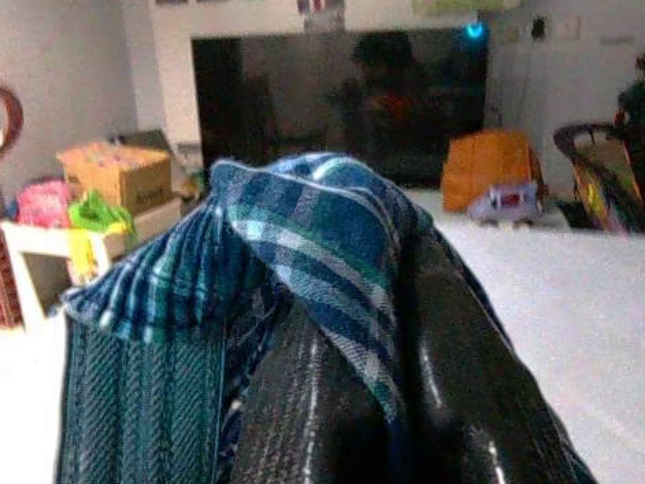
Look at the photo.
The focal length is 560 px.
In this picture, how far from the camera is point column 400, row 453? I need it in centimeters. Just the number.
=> 6.2
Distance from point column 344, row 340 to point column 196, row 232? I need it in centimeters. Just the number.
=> 4.2
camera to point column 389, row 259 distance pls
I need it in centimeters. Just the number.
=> 7.5
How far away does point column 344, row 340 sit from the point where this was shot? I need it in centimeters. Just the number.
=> 6.5
